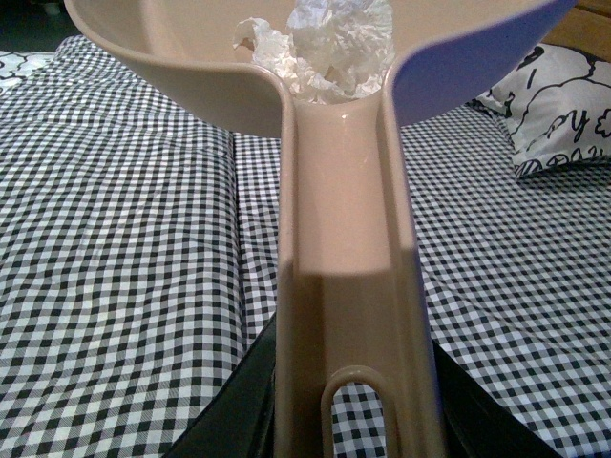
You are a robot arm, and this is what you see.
(1) Nearer to camera: the spot at x=576, y=373, or the spot at x=210, y=118?
Solution: the spot at x=576, y=373
(2) Estimate the camera's range to the trash at x=329, y=48. In centimeters, please.
Solution: 15.4 cm
(3) Quick check: how far is the dustpan at x=347, y=286 from the trash at x=329, y=48 in centimeters?
Solution: 10.8 cm
